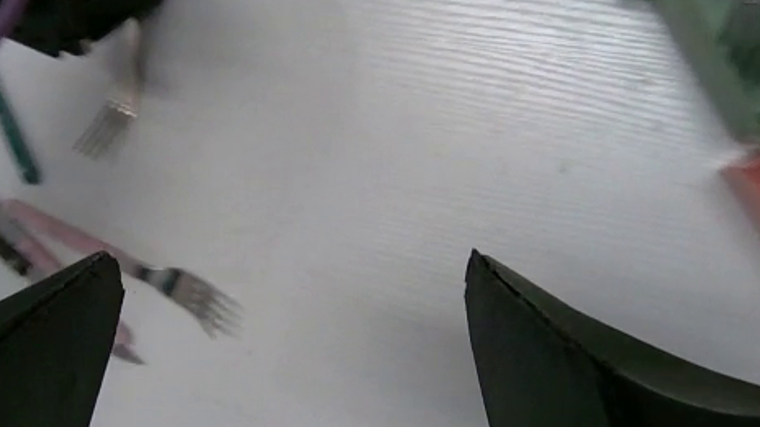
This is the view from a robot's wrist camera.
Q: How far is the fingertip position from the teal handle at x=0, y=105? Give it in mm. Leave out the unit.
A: 415
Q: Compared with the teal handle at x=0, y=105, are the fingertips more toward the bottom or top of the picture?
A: bottom
